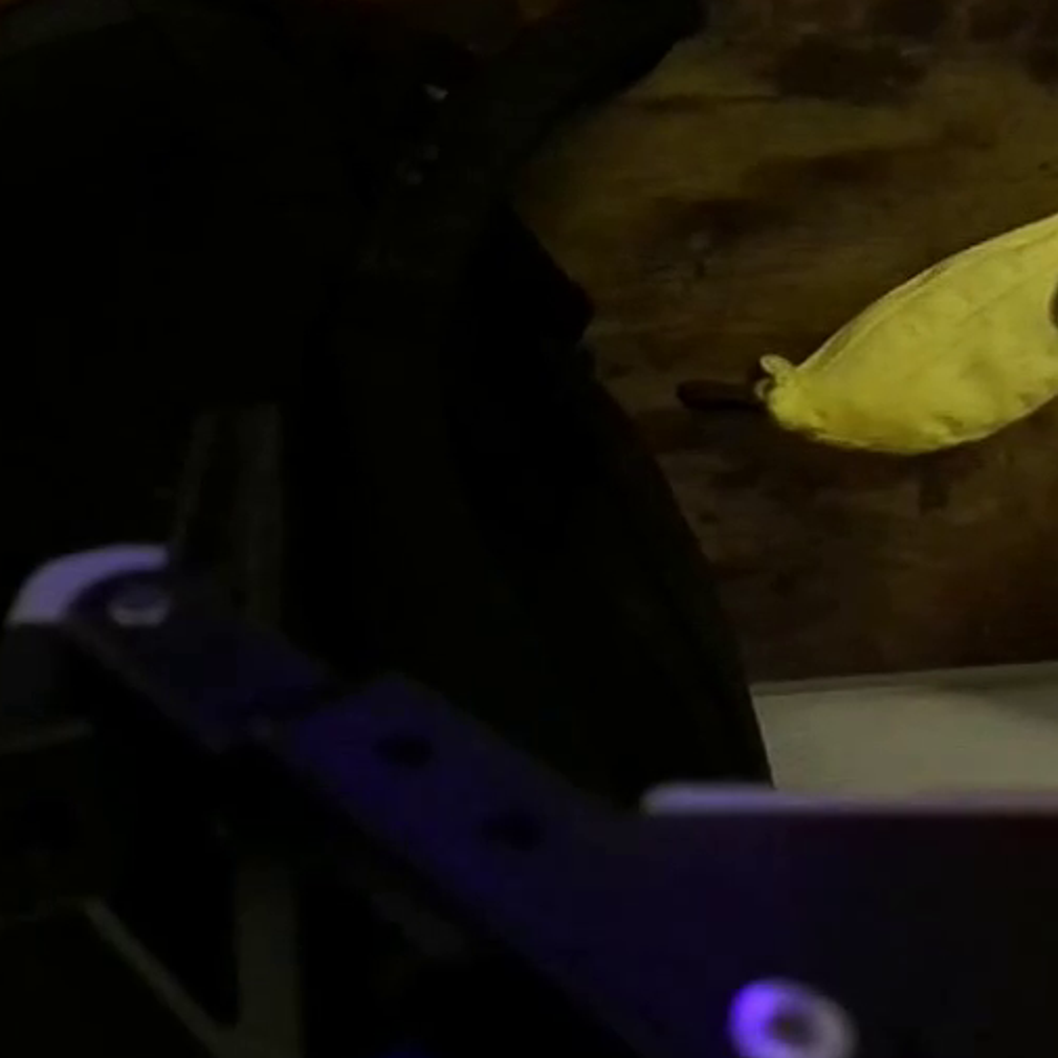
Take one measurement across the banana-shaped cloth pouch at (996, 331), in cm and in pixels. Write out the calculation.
Real size: about 7.6 cm
Opposite edges: (955, 256), (1036, 405)
Apparent size = sqrt((1036 - 955)^2 + (405 - 256)^2) = 170 px
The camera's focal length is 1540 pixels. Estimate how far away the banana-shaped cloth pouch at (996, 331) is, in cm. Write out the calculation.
Depth = focal length * real size / apparent size = 1540 * 7.6 / 170 = 68.8 cm
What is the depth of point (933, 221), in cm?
72.0
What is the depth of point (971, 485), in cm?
76.5
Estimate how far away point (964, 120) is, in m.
0.71
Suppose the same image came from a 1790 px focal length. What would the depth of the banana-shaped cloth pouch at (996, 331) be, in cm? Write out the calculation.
Depth = focal length * real size / apparent size = 1790 * 7.6 / 170 = 80.0 cm
